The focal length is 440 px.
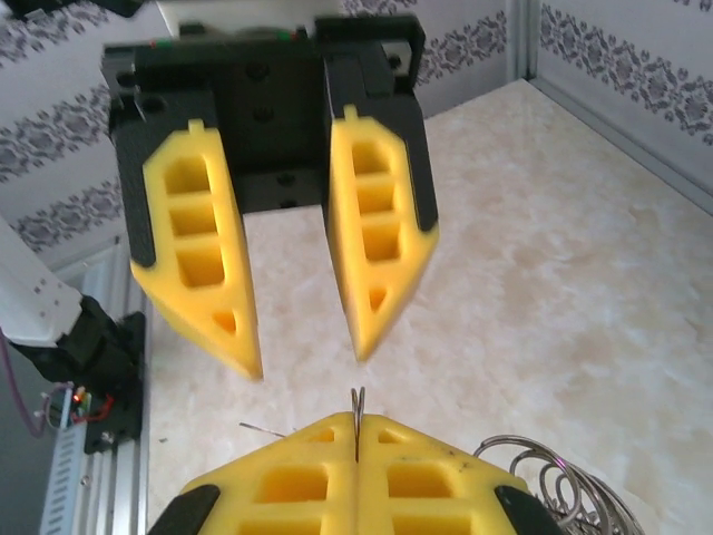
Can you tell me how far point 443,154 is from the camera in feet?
2.27

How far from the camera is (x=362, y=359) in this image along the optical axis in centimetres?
11.4

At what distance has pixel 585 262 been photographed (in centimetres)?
50.4

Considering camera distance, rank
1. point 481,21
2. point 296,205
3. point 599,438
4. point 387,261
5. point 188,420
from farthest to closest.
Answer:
point 481,21 → point 188,420 → point 599,438 → point 296,205 → point 387,261

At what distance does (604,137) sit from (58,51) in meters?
0.76

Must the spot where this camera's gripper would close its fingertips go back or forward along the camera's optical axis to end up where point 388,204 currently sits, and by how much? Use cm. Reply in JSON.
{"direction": "forward", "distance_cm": 2.9}

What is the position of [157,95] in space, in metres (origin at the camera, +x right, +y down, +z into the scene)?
(-0.053, -0.047, 0.115)

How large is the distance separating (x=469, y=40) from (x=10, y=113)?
2.346ft

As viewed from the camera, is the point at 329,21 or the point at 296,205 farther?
the point at 296,205

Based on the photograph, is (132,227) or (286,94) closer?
(132,227)

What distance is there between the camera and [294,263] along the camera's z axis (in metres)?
0.63

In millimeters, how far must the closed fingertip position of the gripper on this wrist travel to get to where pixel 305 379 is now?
429

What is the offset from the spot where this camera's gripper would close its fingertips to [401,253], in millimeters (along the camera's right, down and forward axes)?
(11, -40, 23)

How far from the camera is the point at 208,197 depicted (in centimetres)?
10.8

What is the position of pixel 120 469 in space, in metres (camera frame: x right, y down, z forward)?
(-0.272, 0.228, 0.501)

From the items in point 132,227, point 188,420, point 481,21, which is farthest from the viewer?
point 481,21

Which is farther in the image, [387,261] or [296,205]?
[296,205]

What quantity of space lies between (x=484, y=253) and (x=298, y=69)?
46.5cm

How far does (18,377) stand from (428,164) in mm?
754

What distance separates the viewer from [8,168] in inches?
26.12

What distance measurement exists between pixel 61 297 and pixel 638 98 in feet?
2.46

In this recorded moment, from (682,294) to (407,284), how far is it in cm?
46.9

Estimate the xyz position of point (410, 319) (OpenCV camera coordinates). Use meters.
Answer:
(0.064, 0.056, 0.521)

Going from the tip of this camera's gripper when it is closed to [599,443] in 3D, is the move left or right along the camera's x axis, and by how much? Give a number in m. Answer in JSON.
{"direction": "right", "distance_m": 0.216}

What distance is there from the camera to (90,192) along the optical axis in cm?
72.6

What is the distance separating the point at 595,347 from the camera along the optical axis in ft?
1.45

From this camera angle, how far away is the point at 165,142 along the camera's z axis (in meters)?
0.11
